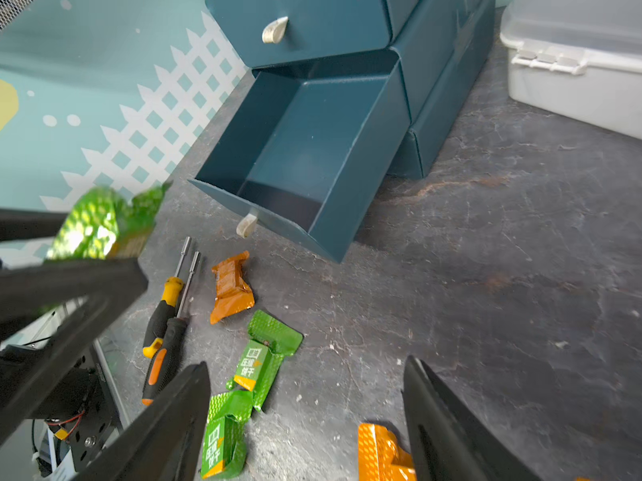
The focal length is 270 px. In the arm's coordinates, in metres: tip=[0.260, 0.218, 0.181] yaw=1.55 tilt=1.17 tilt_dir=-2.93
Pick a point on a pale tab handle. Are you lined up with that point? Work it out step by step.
Pale tab handle: at (273, 32)
Where the gripper would land if lowered straight down: (403, 423)
Gap right in the image ≈ -0.013 m
Gap up in the image ≈ 0.246 m
Image right, in the arm's axes = (cos(yaw), sin(yaw)) = (cos(1.55), sin(1.55)) = (0.021, 1.000)
Image up, in the arm's axes = (-sin(yaw), cos(yaw)) = (-1.000, 0.021)
Move = gap right × image right + gap up × image up = -0.013 × (0.021, 1.000) + 0.246 × (-1.000, 0.021) = (-0.246, -0.008) m
New position = tip + move = (0.260, 0.218) + (-0.246, -0.008) = (0.014, 0.210) m
Distance to move = √((-0.246)² + (-0.008)²) = 0.246 m
Lined up (within 0.02 m)? 0.246 ≥ 0.02, so no
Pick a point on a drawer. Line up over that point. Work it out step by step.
Drawer: at (297, 162)
Where the gripper would land if lowered straight down: (403, 423)
Gap right in the image ≈ -0.052 m
Gap up in the image ≈ 0.232 m
Image right, in the arm's axes = (cos(yaw), sin(yaw)) = (cos(1.55), sin(1.55)) = (0.021, 1.000)
Image up, in the arm's axes = (-sin(yaw), cos(yaw)) = (-1.000, 0.021)
Move = gap right × image right + gap up × image up = -0.052 × (0.021, 1.000) + 0.232 × (-1.000, 0.021) = (-0.233, -0.047) m
New position = tip + move = (0.260, 0.218) + (-0.233, -0.047) = (0.027, 0.171) m
Distance to move = √((-0.233)² + (-0.047)²) = 0.238 m
Lined up before the move (within 0.02 m)? 0.238 ≥ 0.02, so no
